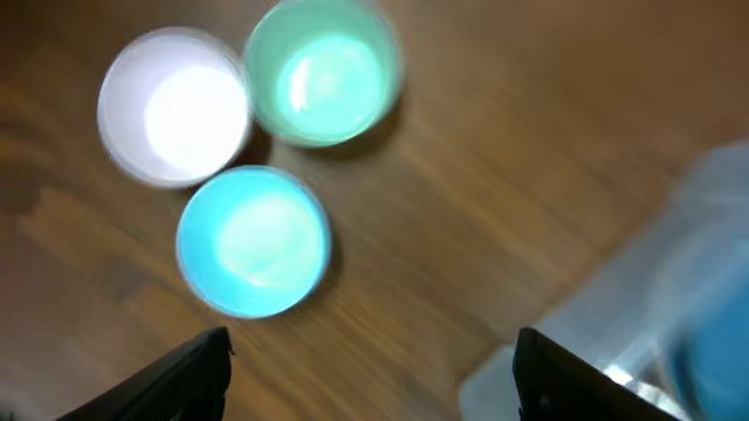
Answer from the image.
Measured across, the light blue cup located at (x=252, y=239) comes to 13.2 cm.
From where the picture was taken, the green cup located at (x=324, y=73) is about 34.2 cm away.
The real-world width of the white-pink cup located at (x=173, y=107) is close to 12.6 cm.
